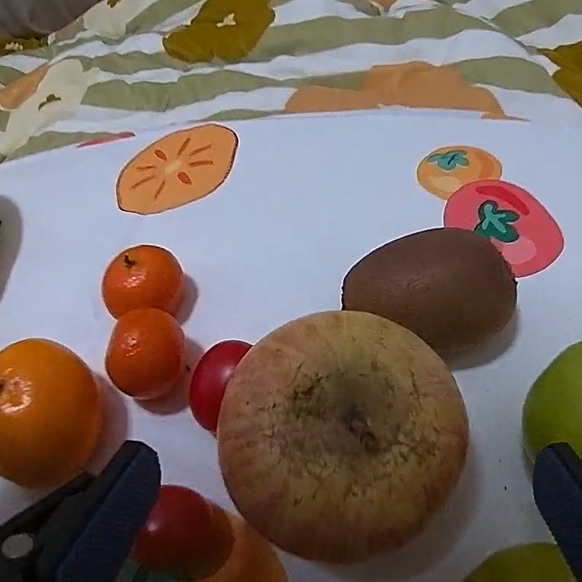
For the big yellow-red apple, the width is sixty-four millimetres.
Depth comparison of the striped flowered quilt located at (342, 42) and the kiwi: the farther is the striped flowered quilt.
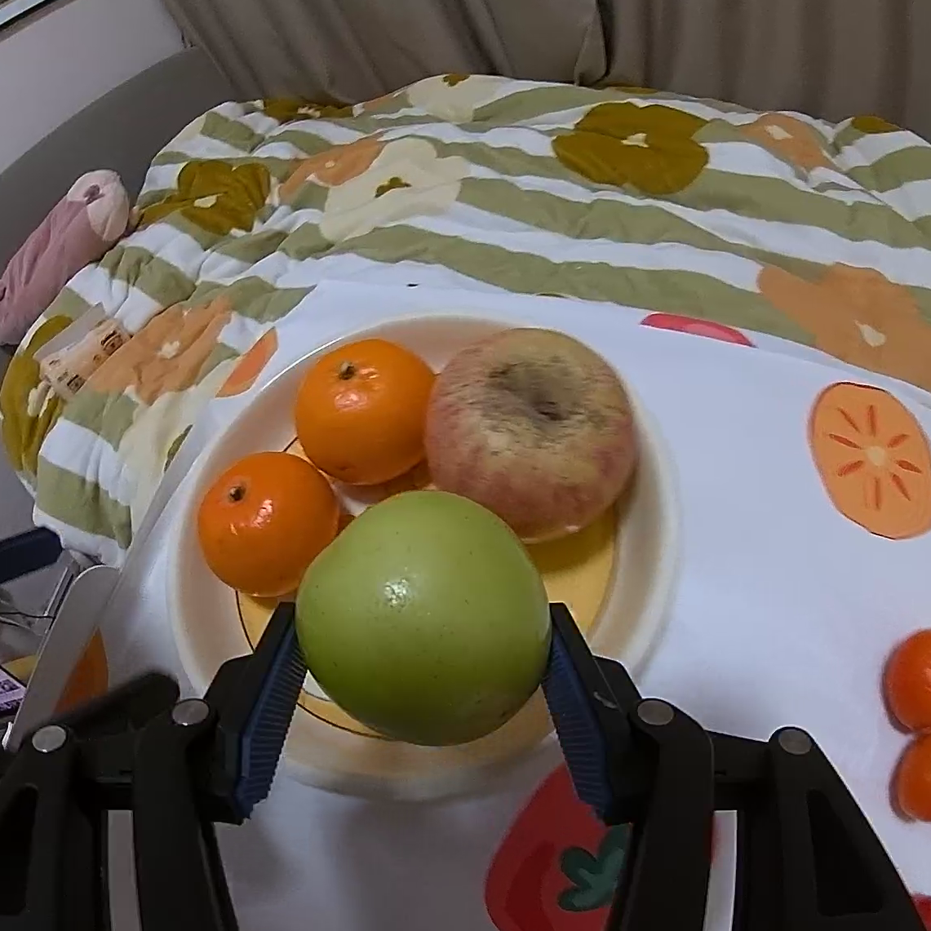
For the green apple located at (420, 619), the width is fifty-three millimetres.
Depth comparison of the white fruit-print cloth and the green apple located at (420, 619): the farther is the white fruit-print cloth.
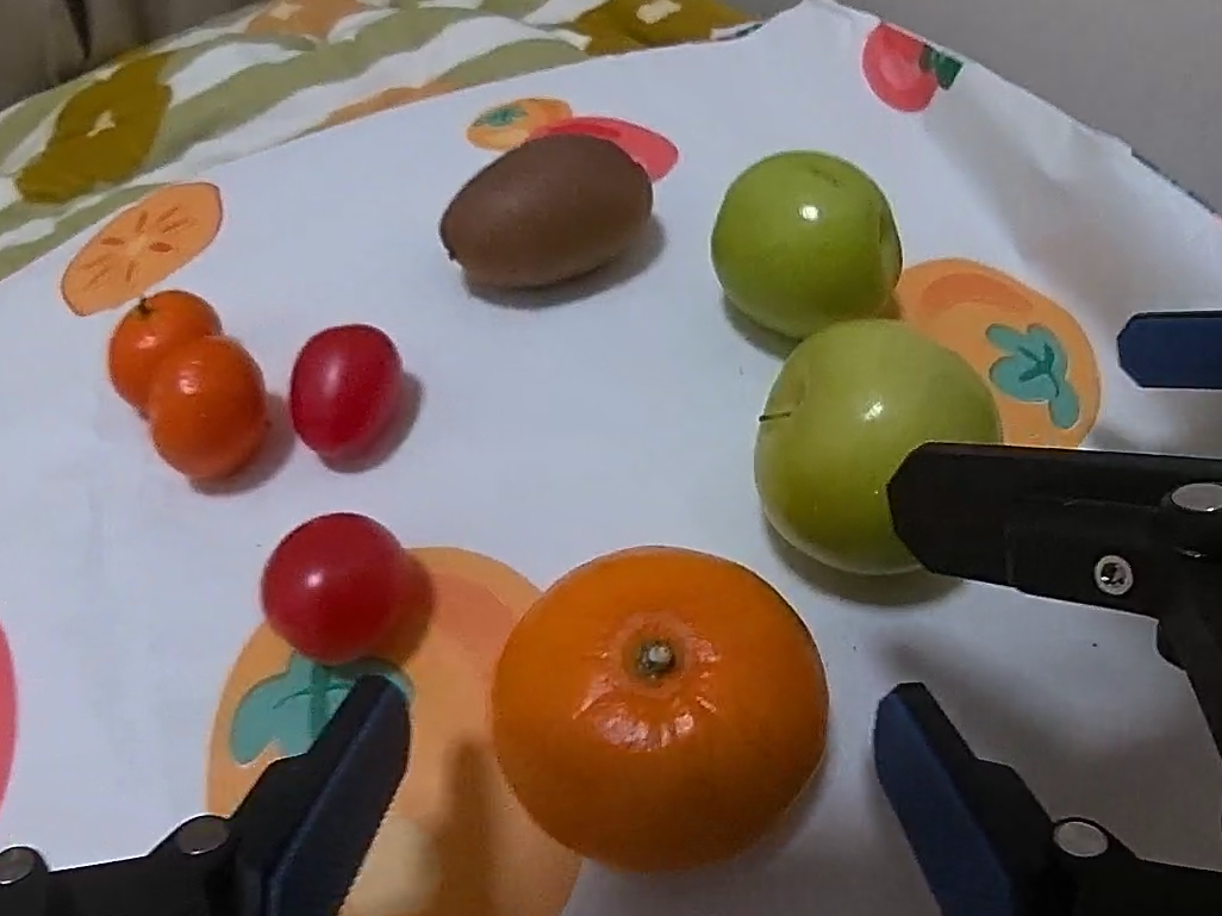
For the big orange, the width is fifty-five millimetres.
